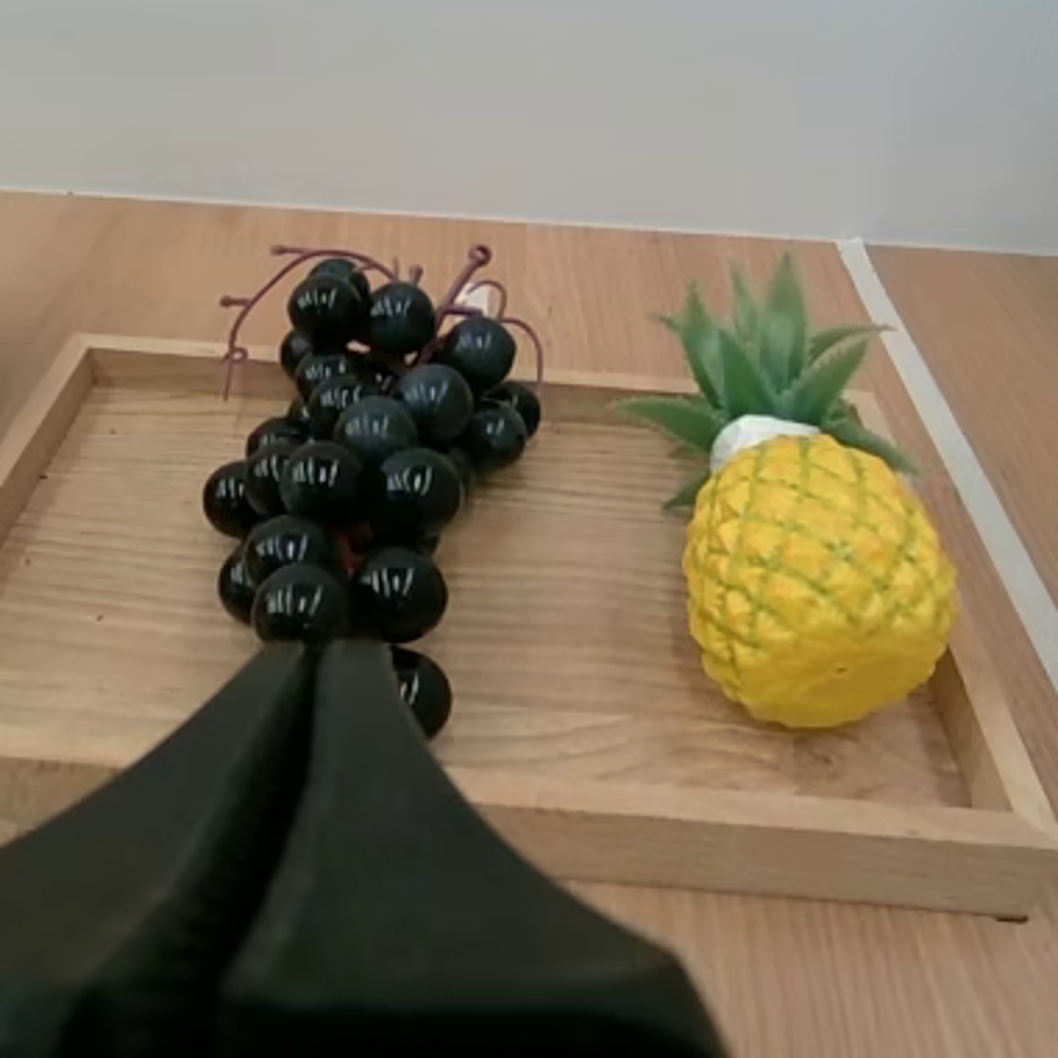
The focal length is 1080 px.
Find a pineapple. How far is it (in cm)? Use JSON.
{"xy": [817, 569], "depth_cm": 22.4}
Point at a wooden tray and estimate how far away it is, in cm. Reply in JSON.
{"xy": [57, 633], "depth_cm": 27.0}
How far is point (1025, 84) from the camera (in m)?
0.431
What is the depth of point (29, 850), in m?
0.068
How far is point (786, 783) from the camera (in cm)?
24.3
